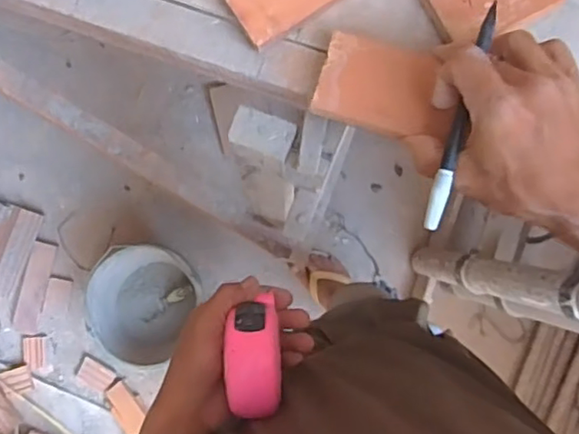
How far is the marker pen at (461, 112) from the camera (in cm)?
38.0
